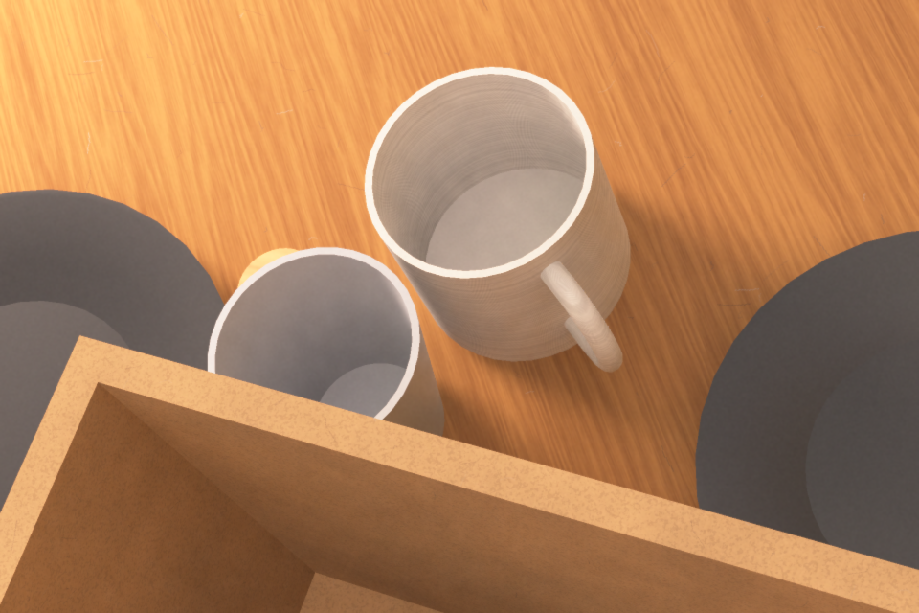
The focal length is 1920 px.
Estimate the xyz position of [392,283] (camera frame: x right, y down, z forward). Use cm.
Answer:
(-2.5, -0.9, 72.9)

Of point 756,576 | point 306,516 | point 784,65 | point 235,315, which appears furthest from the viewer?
point 784,65

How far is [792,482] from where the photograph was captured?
744mm

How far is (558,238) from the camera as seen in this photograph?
2.364ft

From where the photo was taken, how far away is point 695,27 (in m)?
0.842

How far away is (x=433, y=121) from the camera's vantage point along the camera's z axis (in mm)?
778

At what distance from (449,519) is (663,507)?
8.8cm

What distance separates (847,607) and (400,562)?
216 millimetres

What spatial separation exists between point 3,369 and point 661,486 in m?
0.301

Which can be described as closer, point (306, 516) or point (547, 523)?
point (547, 523)

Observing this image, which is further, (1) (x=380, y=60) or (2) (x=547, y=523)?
(1) (x=380, y=60)

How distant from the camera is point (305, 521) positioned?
2.238 ft

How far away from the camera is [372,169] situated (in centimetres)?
75.3

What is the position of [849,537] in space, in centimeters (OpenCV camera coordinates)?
(14.9, 8.8, 73.2)

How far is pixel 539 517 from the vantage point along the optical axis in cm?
54.7

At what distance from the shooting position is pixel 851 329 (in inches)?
29.90

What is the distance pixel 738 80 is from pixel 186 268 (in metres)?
0.253
